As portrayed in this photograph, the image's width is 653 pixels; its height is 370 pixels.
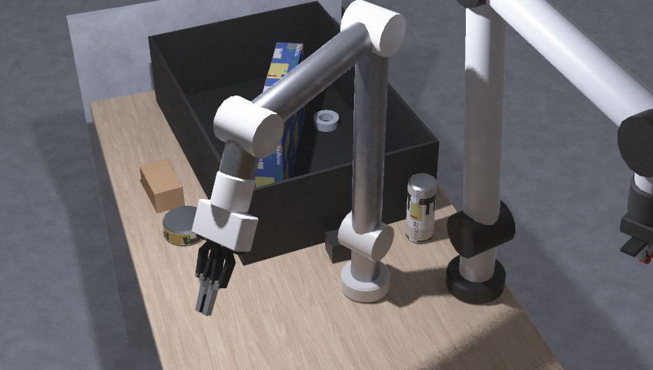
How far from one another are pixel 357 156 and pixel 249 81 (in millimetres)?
800

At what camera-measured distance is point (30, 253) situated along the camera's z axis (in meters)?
3.327

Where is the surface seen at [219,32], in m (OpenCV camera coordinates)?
(-0.240, -0.340, 2.321)

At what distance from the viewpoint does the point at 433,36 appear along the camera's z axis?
4.372 meters

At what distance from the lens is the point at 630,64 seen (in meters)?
4.183

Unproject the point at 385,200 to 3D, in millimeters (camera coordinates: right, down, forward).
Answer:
(112, 29, 1982)

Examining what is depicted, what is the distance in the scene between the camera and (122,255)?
279.3 cm

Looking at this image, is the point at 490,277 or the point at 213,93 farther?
the point at 213,93

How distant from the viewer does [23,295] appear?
3.178 metres

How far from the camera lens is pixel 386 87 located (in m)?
1.614

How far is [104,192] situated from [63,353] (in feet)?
1.990

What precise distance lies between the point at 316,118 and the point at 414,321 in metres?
0.621

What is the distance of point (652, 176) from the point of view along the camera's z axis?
1300 millimetres

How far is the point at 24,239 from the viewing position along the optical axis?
338.4cm

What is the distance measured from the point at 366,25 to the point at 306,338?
0.569 m

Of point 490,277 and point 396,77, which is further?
point 396,77

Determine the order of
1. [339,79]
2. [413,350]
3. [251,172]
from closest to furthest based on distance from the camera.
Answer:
[251,172]
[413,350]
[339,79]
